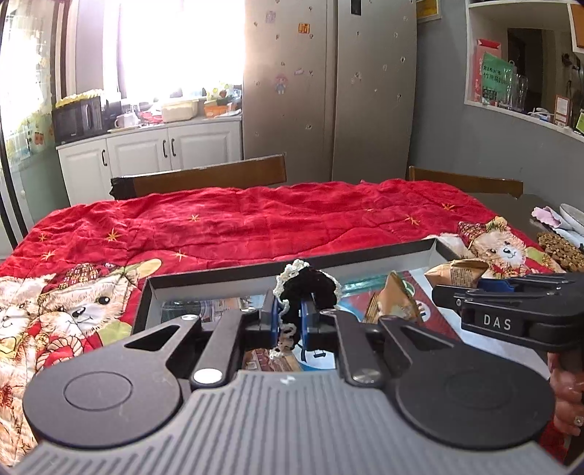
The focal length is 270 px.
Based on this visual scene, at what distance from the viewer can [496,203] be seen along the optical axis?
0.542 metres

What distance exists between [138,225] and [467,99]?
1352 millimetres

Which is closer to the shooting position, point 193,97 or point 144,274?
point 144,274

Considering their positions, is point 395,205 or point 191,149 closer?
point 395,205

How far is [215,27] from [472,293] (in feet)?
7.211

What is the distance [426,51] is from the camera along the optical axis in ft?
3.645

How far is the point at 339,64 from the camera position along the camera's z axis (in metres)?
1.124

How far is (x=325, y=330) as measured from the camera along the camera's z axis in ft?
0.313

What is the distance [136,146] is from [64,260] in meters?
1.454

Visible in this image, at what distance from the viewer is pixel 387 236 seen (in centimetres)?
37.0

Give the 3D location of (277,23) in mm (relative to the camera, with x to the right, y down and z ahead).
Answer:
(-51, -963, 982)

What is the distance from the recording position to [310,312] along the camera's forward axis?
0.112m

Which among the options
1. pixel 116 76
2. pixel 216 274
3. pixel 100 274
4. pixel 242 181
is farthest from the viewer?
pixel 116 76

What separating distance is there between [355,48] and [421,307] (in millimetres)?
1311

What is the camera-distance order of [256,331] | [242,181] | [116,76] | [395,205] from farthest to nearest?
[116,76] → [242,181] → [395,205] → [256,331]

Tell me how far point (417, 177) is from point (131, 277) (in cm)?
65.7

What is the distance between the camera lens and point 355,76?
45.78 inches

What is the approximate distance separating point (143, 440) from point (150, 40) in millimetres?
2360

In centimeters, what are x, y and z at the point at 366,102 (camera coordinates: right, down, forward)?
(39.6, -66.1, 123.5)

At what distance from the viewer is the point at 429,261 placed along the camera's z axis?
297 mm

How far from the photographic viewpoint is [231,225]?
0.378 metres

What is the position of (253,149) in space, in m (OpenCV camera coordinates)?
(-0.174, -0.404, 1.275)

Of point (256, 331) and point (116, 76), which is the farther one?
point (116, 76)
